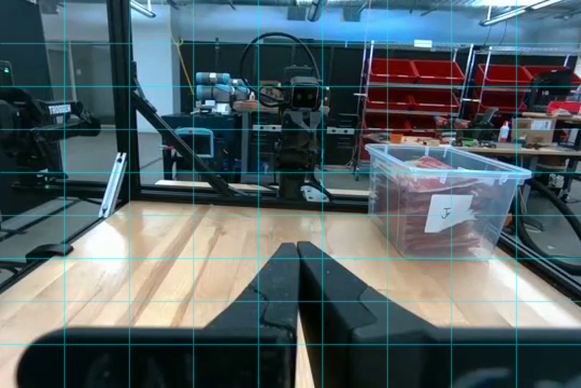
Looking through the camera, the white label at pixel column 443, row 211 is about 0.512 m away.
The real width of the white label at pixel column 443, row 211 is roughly 0.066 m.
